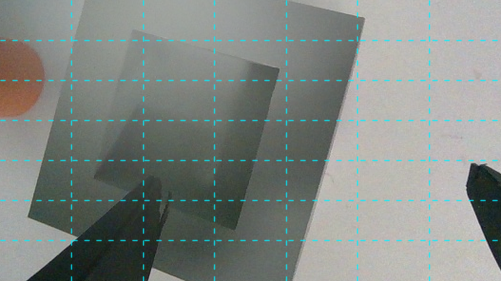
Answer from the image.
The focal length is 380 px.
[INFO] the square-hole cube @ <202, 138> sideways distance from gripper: 3.1 centimeters left
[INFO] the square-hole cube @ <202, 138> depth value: 13.2 centimeters
